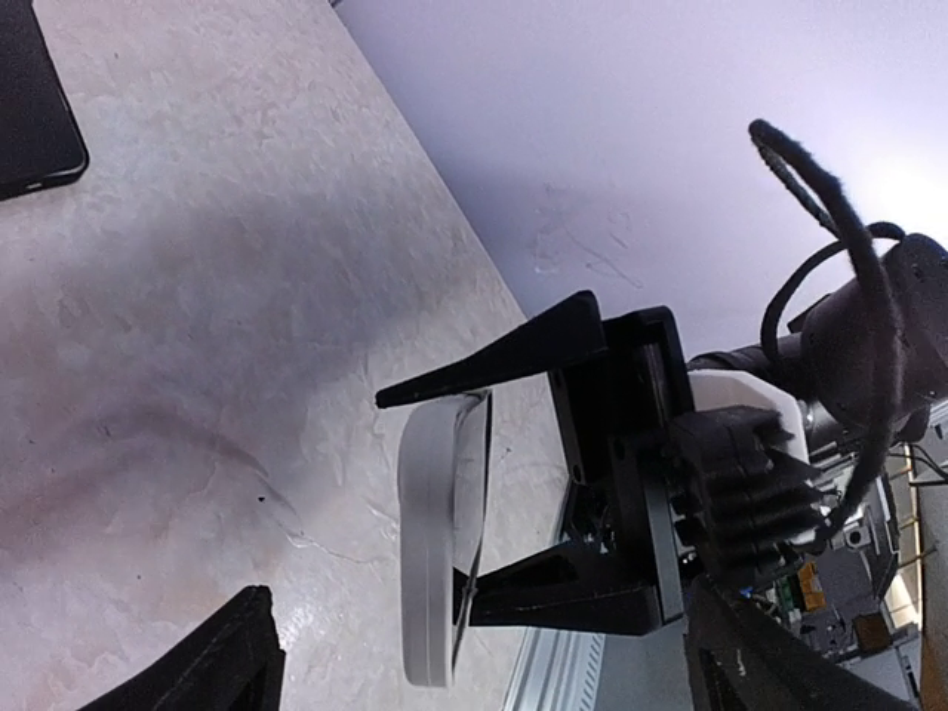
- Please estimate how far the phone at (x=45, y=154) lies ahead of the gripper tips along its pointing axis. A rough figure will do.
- Around 15 centimeters.
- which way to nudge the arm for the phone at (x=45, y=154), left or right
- Left.
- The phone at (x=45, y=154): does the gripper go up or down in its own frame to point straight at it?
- Up.
